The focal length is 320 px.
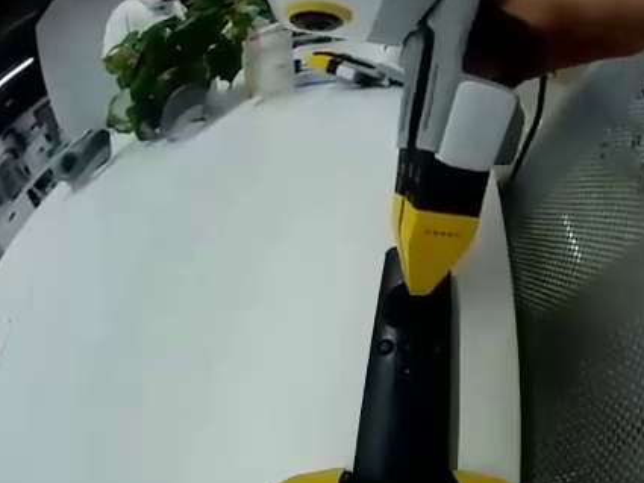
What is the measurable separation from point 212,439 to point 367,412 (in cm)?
8.1

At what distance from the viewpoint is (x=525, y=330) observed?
147 millimetres

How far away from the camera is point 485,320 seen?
147mm

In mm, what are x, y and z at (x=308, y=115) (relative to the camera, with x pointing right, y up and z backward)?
(-26, 172, -415)

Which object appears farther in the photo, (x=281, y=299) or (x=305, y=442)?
(x=281, y=299)

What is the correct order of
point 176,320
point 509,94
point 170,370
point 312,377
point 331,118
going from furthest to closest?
point 331,118
point 176,320
point 170,370
point 312,377
point 509,94

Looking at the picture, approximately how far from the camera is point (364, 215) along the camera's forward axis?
228 millimetres

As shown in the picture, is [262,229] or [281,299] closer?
[281,299]

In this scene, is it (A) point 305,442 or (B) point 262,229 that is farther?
(B) point 262,229

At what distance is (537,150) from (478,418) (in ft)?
0.61

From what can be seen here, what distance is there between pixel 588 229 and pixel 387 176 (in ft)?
0.55

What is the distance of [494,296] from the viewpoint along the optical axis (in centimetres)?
15.7

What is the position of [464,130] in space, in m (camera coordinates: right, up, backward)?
(0.040, 0.035, -0.086)

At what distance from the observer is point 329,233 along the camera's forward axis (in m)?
0.22

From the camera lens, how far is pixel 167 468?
123 millimetres

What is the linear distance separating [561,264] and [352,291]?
0.396 feet

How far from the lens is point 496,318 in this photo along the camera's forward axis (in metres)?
0.15

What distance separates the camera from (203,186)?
1.057 feet

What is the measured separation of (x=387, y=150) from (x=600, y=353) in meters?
0.25

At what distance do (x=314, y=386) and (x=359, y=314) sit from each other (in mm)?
47

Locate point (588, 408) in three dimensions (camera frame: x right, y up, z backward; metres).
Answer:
(0.114, -0.069, -0.089)

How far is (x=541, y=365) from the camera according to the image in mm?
125

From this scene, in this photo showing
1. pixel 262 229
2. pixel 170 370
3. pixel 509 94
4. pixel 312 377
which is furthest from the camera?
pixel 262 229
